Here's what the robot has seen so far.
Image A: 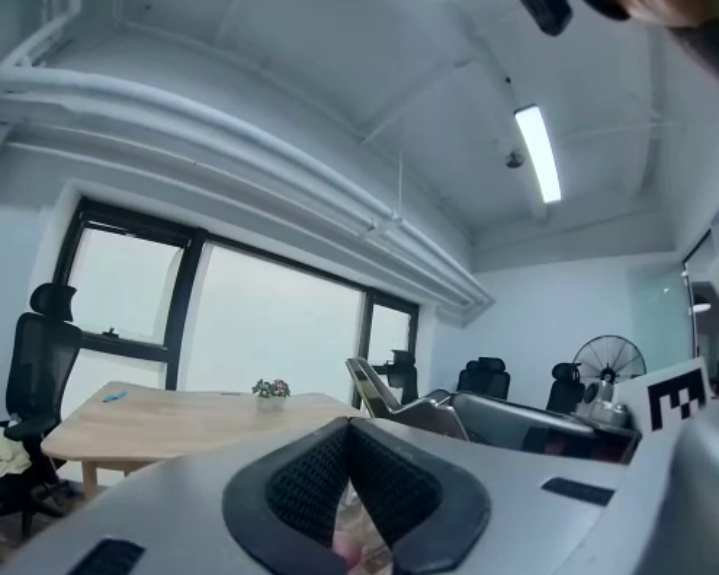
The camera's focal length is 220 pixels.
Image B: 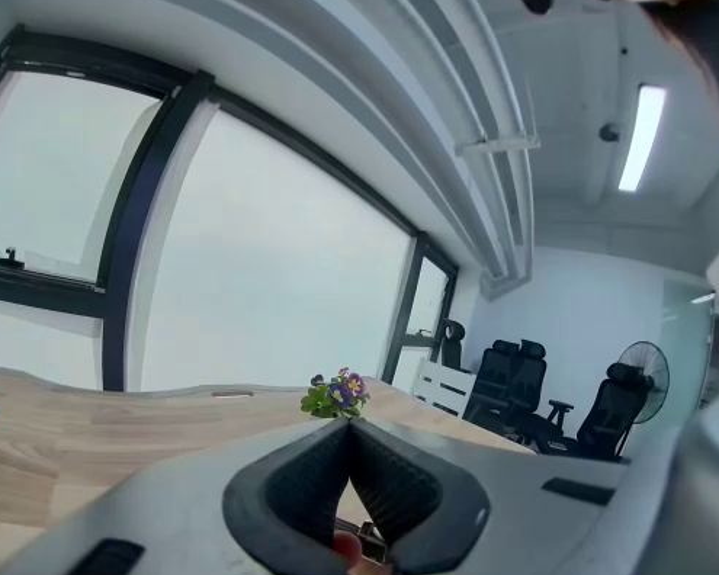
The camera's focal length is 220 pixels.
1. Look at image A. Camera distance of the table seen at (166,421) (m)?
0.5 m.
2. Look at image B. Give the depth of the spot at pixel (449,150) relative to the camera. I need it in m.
1.1 m.
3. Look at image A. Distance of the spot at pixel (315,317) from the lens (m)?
2.0 m.
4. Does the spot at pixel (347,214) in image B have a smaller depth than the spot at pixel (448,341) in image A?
Yes.
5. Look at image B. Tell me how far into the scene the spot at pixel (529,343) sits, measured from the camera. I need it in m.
1.9 m.
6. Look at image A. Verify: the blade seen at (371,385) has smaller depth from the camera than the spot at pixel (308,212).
Yes.
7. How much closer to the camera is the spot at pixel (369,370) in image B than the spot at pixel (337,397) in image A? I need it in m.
0.4 m.
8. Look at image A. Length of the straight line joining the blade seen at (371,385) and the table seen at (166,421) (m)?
0.9 m.
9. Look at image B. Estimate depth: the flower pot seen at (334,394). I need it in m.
0.4 m.
